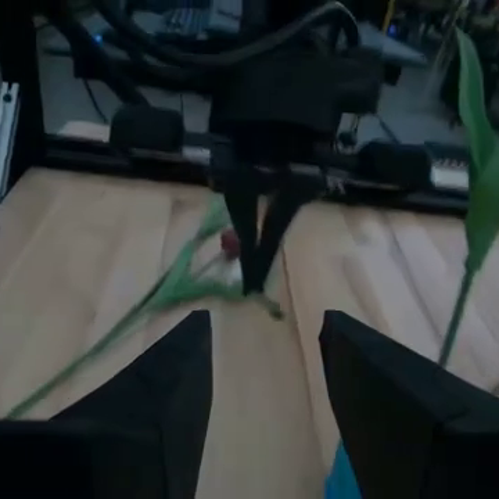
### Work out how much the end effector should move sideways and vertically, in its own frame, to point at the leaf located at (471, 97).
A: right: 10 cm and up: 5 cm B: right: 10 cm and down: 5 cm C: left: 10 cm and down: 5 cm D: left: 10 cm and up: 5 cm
A: right: 10 cm and up: 5 cm

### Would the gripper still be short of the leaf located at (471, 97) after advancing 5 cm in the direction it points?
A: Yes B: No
A: Yes

